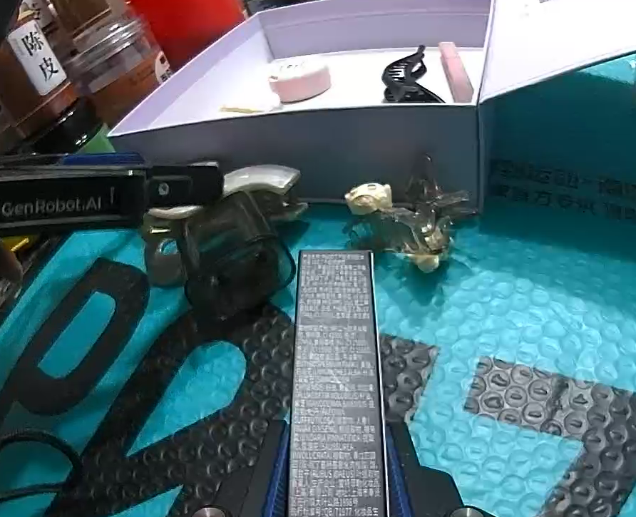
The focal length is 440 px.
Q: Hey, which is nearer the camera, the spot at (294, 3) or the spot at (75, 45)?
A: the spot at (75, 45)
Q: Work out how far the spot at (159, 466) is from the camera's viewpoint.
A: around 15.1 cm
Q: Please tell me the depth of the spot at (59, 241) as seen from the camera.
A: around 30.8 cm
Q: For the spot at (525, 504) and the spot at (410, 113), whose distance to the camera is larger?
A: the spot at (410, 113)
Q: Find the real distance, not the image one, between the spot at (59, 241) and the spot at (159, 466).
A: around 23.4 cm
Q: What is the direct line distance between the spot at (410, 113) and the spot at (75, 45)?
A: around 29.2 cm
